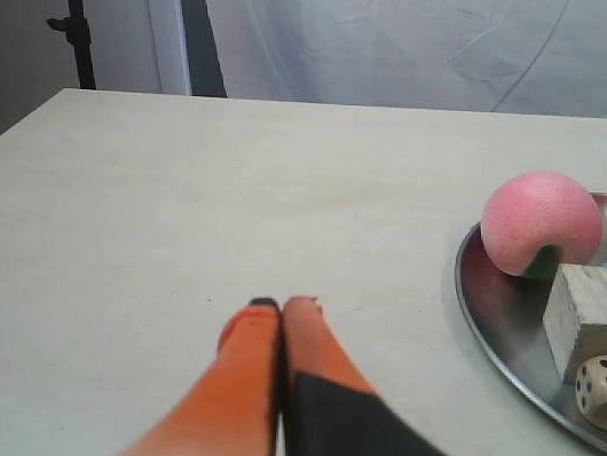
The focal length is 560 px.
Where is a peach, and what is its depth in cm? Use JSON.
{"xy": [543, 219], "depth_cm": 36.6}
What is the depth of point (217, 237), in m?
0.463
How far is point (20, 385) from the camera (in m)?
0.339
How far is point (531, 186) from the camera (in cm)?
38.0
